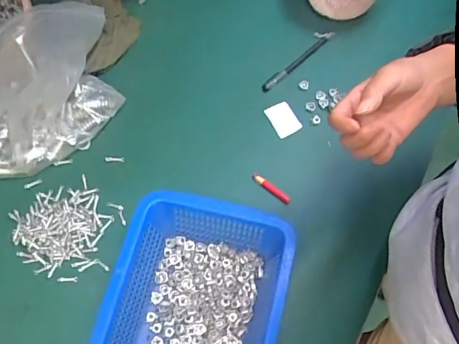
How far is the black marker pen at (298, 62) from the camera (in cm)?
71.1
